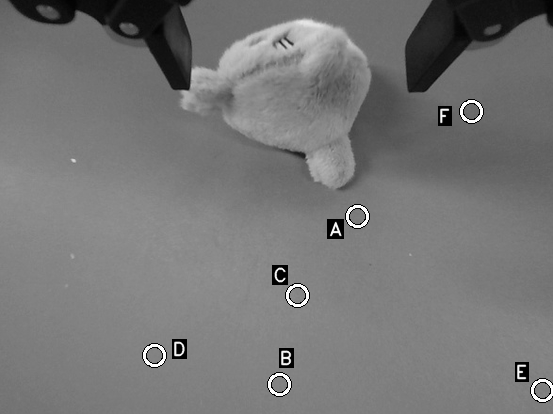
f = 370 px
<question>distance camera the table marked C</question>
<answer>0.243 m.</answer>
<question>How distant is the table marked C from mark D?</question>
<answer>0.116 m.</answer>
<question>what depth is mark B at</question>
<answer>0.236 m.</answer>
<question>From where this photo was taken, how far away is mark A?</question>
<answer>0.240 m.</answer>
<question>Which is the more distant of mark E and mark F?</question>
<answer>Mark F.</answer>
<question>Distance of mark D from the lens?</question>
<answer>0.265 m.</answer>
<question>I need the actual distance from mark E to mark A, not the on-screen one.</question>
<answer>0.138 m.</answer>
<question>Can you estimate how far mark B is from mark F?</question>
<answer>0.214 m.</answer>
